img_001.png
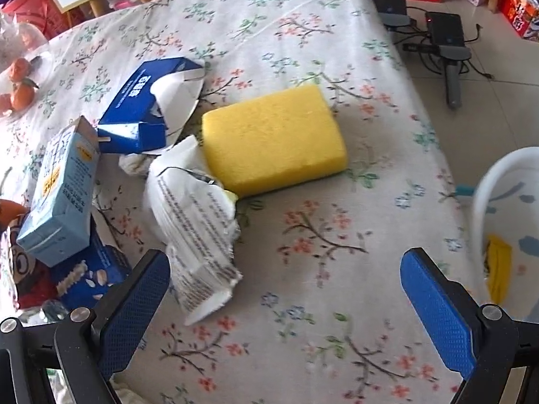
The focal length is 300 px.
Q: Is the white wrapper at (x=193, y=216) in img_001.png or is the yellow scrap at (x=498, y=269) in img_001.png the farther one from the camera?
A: The yellow scrap.
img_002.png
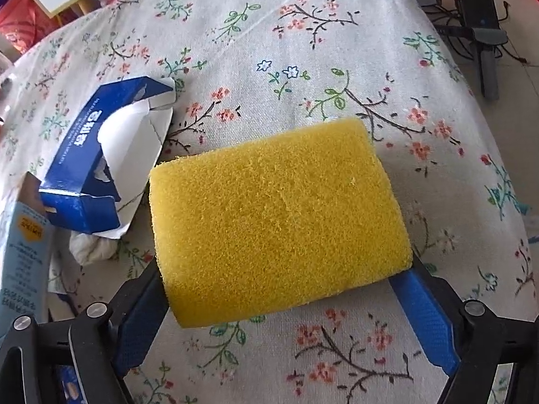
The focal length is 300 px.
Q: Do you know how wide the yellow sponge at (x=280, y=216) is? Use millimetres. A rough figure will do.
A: 58 millimetres.
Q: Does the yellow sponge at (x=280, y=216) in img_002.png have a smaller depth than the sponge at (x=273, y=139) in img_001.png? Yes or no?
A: Yes.
